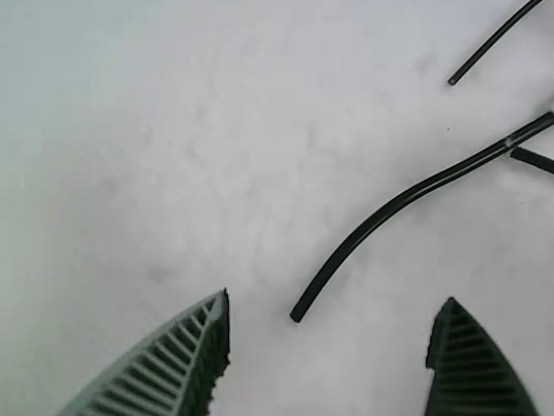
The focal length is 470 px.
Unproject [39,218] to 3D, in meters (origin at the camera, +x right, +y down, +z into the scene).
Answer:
(-0.094, 0.004, 0.180)

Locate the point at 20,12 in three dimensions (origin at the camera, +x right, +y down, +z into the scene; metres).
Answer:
(-0.116, -0.088, 0.207)

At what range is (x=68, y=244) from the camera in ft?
0.578

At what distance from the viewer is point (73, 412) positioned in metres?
0.085

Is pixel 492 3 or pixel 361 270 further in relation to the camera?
pixel 492 3

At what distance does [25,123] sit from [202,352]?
14.3 cm

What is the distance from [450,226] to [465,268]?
0.015 meters

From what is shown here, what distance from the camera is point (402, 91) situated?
0.177 m

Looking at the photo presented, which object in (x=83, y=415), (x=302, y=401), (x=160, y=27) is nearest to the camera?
(x=83, y=415)

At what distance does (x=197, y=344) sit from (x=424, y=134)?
11.2 cm

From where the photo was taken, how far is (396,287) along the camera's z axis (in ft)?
0.520

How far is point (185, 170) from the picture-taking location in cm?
17.9

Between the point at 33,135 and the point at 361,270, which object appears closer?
the point at 361,270

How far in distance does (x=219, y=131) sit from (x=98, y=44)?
69 mm

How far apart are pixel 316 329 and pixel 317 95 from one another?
3.40 inches

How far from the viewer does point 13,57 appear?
0.202 metres

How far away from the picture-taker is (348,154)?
0.173 m

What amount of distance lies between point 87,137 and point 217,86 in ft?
0.187

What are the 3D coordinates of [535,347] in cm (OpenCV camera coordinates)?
(7.9, 4.3, 14.9)

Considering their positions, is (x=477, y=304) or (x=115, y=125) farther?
(x=115, y=125)

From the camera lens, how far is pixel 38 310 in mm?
170

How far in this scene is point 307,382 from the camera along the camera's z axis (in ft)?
0.503

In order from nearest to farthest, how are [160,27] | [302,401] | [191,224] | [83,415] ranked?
[83,415] → [302,401] → [191,224] → [160,27]
